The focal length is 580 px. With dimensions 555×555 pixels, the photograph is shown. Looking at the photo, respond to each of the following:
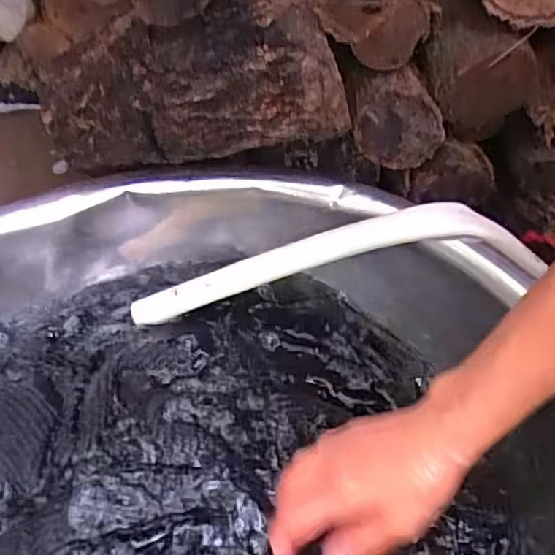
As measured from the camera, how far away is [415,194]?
2.005ft

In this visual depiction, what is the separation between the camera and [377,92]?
1.792 ft

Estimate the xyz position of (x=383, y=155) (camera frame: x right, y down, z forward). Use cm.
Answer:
(10.4, -12.1, 57.2)

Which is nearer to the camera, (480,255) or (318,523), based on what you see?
(318,523)

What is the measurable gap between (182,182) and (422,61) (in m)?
0.261

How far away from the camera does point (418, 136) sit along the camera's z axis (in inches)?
21.90

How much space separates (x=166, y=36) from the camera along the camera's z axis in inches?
19.04

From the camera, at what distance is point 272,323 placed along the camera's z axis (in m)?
0.585

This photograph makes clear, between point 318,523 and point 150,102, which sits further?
point 150,102

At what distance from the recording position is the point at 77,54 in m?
0.522

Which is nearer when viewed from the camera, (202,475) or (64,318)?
(202,475)

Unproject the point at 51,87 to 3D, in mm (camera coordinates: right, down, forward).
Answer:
(-218, -183, 540)

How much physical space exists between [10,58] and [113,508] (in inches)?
26.31

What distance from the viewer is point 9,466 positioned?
48.2 cm

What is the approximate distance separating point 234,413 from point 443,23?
0.398 metres

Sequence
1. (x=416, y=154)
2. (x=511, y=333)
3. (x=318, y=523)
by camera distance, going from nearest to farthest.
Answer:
(x=511, y=333) → (x=318, y=523) → (x=416, y=154)

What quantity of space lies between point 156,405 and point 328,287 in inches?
8.40

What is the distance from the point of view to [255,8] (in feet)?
1.578

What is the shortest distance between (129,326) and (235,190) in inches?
6.75

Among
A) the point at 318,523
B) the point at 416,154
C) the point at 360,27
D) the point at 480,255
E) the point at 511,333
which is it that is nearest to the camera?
the point at 511,333

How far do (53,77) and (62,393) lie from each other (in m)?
0.299

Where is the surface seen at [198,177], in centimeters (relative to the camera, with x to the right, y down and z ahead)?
(-7.9, -10.1, 57.3)

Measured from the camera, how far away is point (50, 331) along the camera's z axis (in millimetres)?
569
